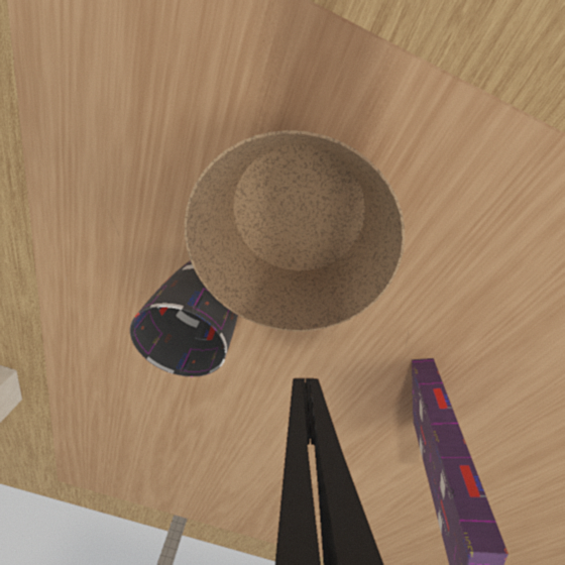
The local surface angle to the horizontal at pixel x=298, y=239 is 0 degrees.
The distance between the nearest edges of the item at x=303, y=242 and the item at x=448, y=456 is 16 cm.
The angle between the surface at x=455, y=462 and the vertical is 0 degrees.
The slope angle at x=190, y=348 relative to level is 87 degrees.
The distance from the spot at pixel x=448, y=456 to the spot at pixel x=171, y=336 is 30 cm.
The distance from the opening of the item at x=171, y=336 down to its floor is 10 cm.
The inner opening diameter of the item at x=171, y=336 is 9 cm.
